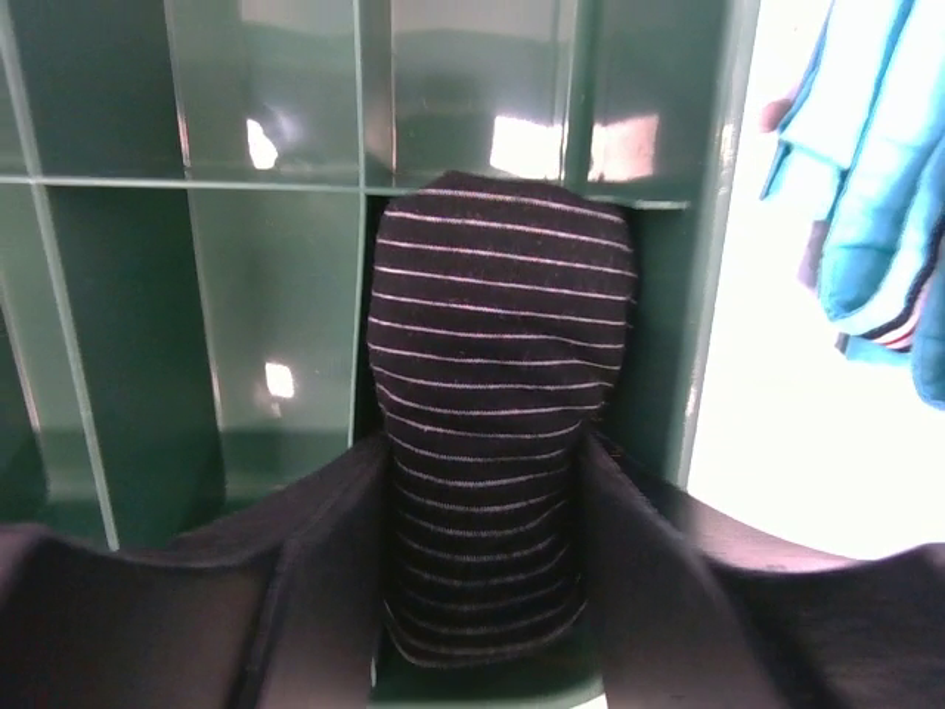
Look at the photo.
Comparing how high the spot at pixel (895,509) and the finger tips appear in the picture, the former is lower.
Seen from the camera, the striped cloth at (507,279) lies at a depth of 4.4 inches.
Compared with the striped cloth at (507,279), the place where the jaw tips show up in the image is lower.
